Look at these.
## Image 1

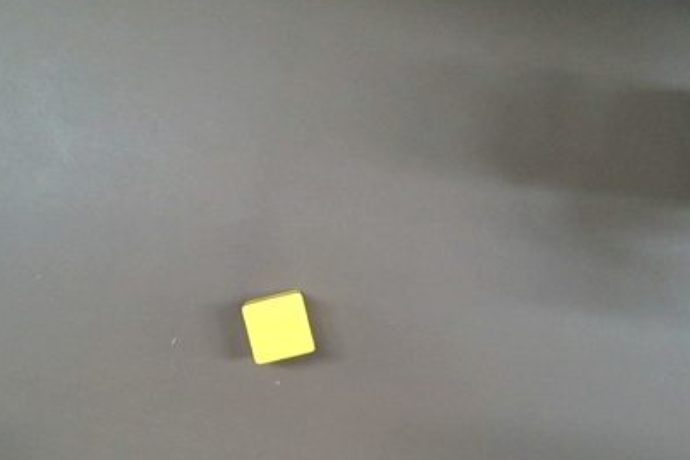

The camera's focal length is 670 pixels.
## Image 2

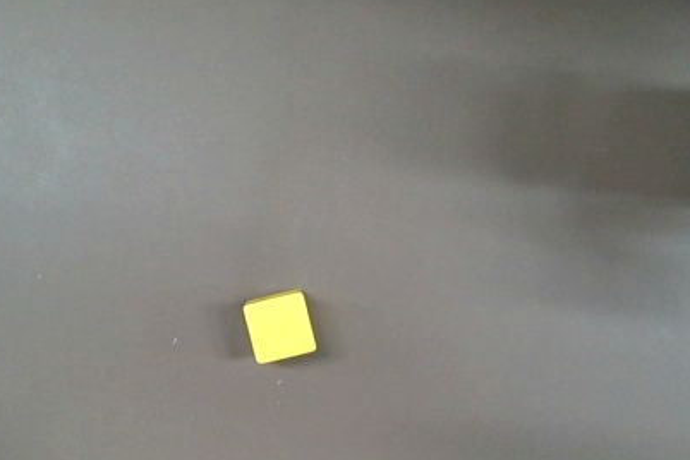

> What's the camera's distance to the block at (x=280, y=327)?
21.2 inches
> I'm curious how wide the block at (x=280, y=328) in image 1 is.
2.1 inches
